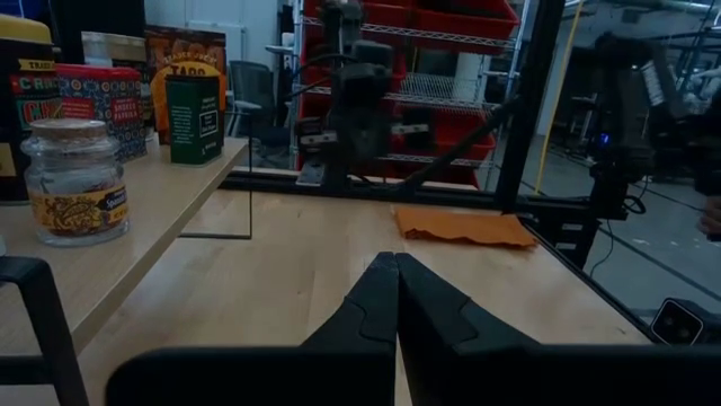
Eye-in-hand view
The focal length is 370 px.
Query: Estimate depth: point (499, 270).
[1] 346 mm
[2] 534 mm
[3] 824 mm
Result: 2
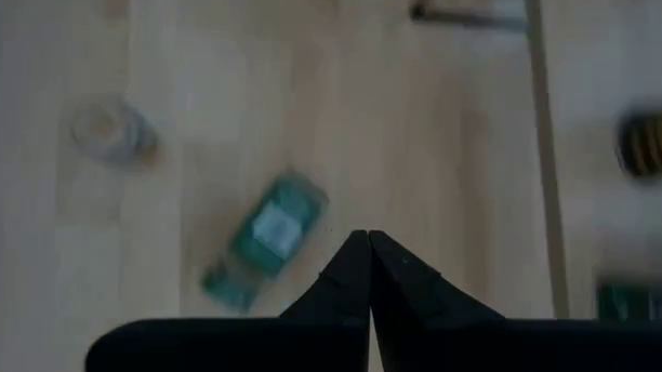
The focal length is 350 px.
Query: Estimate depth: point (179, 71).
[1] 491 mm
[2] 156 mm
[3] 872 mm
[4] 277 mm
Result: 4
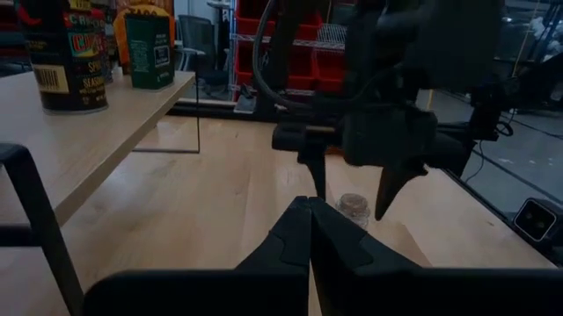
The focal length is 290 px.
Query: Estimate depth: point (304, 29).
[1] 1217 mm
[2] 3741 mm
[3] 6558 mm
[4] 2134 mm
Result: 4
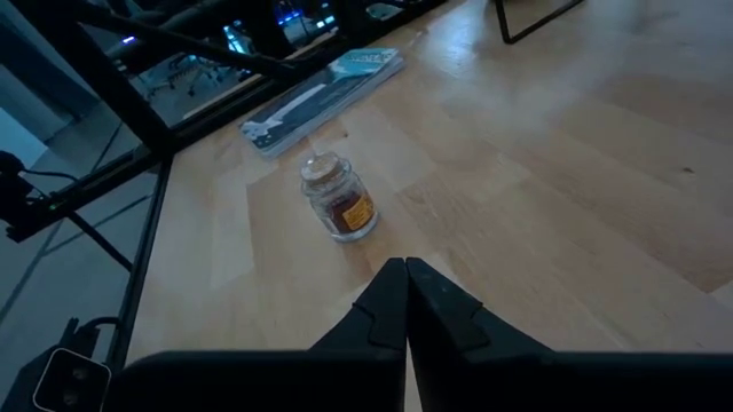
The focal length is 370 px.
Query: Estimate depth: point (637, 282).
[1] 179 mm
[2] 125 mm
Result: 1
